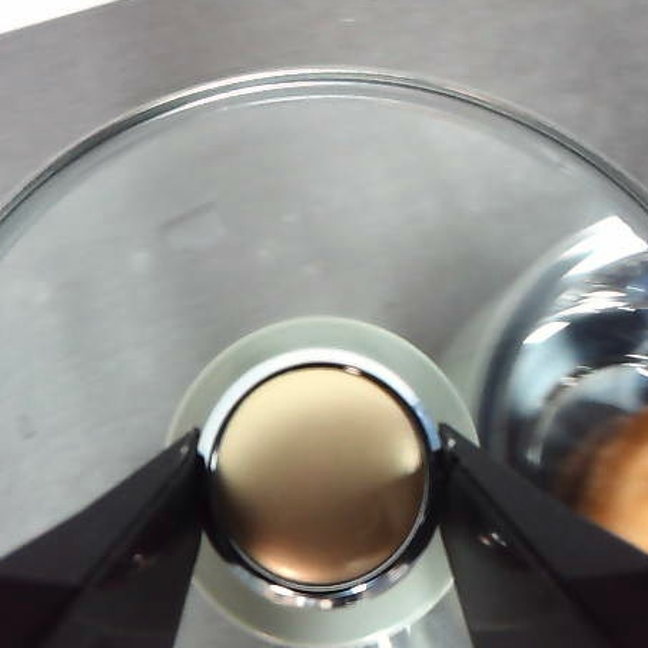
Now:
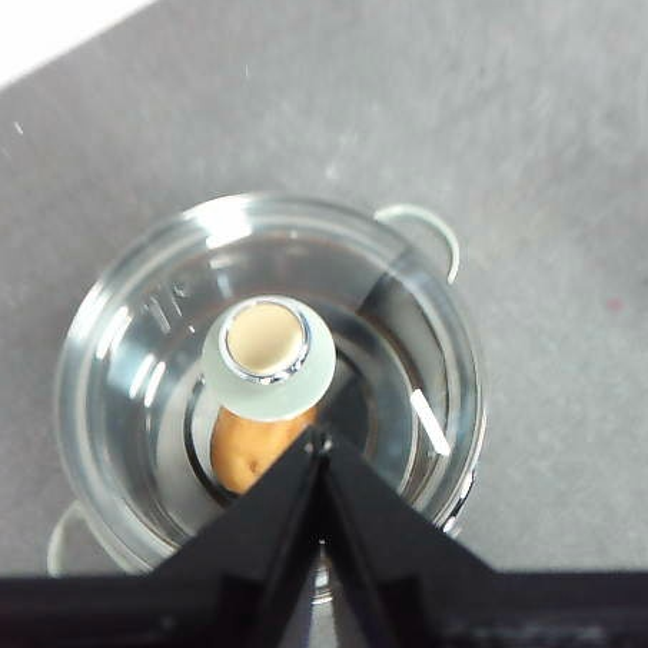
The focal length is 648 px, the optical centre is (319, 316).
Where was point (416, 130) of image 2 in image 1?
out of view
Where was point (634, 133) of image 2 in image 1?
out of view
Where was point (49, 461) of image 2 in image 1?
hidden
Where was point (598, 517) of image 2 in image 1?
out of view
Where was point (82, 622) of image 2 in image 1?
on the gripper
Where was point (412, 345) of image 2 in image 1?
out of view
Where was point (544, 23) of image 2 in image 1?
out of view
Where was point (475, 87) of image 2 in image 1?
out of view
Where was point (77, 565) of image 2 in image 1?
hidden
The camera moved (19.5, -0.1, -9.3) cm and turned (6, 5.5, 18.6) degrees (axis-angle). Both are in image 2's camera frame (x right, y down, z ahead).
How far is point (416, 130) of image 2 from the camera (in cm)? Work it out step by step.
Same point in image 1: out of view, so can't triangulate
Depth: about 60.4 cm
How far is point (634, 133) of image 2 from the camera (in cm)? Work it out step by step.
Same point in image 1: out of view, so can't triangulate
Depth: about 60.5 cm
